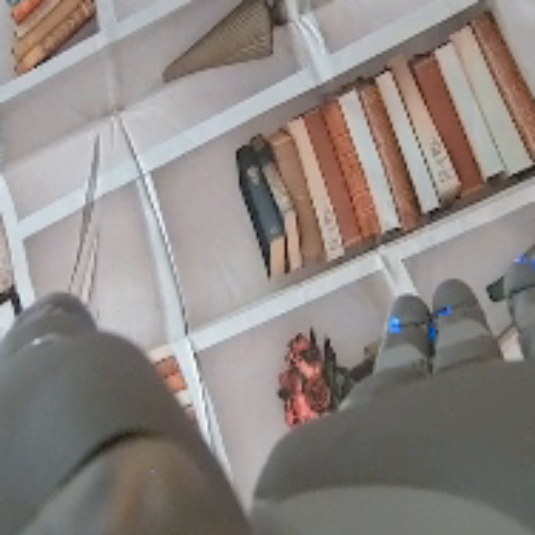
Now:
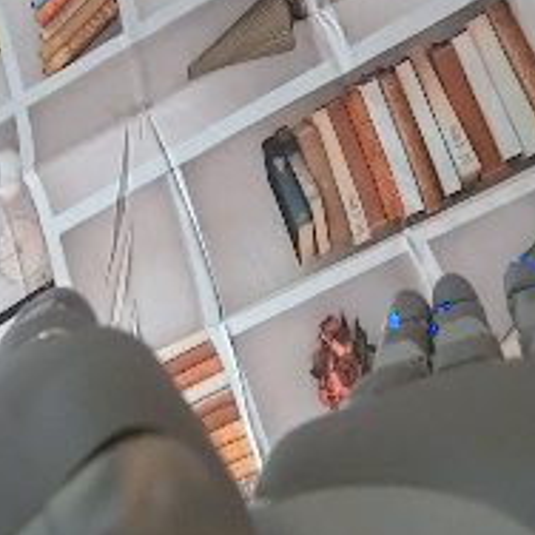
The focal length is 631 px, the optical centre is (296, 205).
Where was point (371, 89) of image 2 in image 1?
[350, 99]
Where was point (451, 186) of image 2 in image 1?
[429, 203]
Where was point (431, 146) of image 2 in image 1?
[409, 161]
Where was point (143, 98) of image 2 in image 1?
[116, 100]
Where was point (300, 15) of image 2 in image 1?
[280, 21]
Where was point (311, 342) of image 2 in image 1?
[279, 362]
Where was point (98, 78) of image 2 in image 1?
[71, 78]
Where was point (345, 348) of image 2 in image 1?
[314, 369]
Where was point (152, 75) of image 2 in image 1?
[126, 77]
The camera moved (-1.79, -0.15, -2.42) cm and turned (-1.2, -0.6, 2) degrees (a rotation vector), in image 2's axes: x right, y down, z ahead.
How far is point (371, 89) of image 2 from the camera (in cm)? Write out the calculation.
Same point in image 1: (350, 99)
Lens distortion: small, but non-square pixels can throw off triangulation
Depth by eye: about 57.7 cm
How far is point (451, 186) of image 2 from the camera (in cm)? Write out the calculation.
Same point in image 1: (429, 203)
Lens distortion: small
Without the rotation = (429, 203) rotated by (1.2, 0.6, -2) degrees = (436, 185)
Shift in x = 436 - 451 = -15 px
Pixels from centre = 436 - 296 = 140 px
Depth = (focal length * move right - pixels from centre * move ahead) / shift = (631 * (-1.79) - 140 * (-2.42)) / (-15) = (-1129.49 - (-338.8)) / (-15) = -790.69 / (-15) = 52.7 cm
